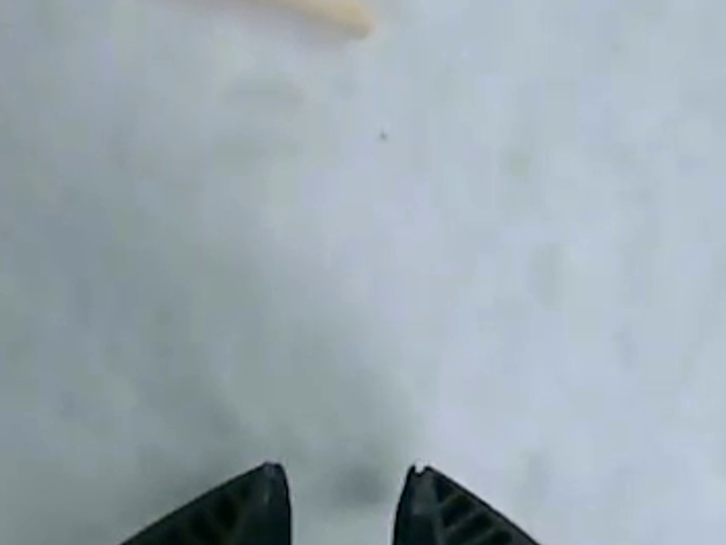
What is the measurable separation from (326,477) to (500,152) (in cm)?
6.2

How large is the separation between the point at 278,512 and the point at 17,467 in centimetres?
4.8

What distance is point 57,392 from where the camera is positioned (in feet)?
0.470

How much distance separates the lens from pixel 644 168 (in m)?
0.165

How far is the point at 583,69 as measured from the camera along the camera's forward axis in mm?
160

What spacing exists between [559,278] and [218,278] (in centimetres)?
5.9

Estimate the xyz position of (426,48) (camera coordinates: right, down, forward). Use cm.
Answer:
(1.0, -3.5, 15.2)

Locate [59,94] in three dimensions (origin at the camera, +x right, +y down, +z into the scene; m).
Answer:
(-0.045, -0.026, 0.140)

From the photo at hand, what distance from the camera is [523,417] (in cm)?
16.5

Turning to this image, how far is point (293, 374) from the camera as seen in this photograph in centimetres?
15.2

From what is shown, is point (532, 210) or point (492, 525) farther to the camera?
point (532, 210)

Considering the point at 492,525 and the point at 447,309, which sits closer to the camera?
the point at 492,525

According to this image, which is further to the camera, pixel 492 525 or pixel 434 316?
pixel 434 316

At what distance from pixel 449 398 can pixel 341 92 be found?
5.5cm

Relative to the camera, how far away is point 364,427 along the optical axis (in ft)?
0.514

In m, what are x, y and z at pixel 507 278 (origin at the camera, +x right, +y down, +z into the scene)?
(0.025, 0.001, 0.161)

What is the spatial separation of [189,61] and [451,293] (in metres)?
0.056

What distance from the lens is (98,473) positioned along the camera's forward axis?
0.146 metres

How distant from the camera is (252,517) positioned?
0.114 meters

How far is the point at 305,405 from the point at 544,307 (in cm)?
4.5

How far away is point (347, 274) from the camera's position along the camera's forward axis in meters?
0.153
